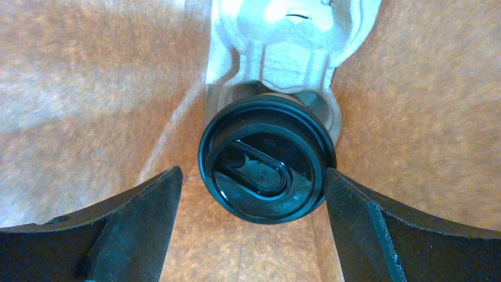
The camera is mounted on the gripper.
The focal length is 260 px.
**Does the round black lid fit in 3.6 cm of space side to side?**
No.

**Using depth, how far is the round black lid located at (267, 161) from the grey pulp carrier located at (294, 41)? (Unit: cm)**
12.9

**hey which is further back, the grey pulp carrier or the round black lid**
grey pulp carrier

